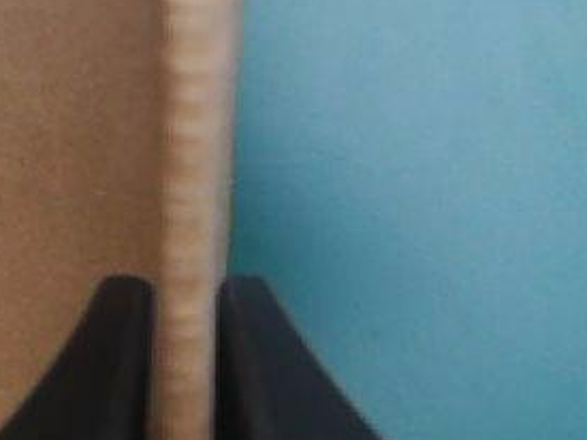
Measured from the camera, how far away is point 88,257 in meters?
0.181

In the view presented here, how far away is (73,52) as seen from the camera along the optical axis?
0.550ft

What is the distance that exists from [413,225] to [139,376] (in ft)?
0.442

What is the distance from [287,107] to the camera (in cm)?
22.0

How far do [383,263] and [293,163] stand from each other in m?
0.028

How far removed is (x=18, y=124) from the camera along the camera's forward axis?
17.1 centimetres

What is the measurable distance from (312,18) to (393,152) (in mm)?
33

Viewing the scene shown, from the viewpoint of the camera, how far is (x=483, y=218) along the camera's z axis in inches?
8.93

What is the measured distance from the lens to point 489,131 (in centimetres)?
22.5

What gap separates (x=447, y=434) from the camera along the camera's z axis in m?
0.233

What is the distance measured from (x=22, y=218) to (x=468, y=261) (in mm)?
96

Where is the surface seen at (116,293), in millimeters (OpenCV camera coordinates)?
(-19, 8, 113)

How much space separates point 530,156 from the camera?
227mm

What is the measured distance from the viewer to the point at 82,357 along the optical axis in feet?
0.323

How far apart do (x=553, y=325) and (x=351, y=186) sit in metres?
0.050

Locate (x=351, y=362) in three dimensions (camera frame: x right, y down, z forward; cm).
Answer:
(1.2, 2.9, 22.9)

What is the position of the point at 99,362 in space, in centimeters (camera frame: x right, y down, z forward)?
(-1.8, 1.3, 9.8)

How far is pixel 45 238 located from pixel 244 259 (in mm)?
55
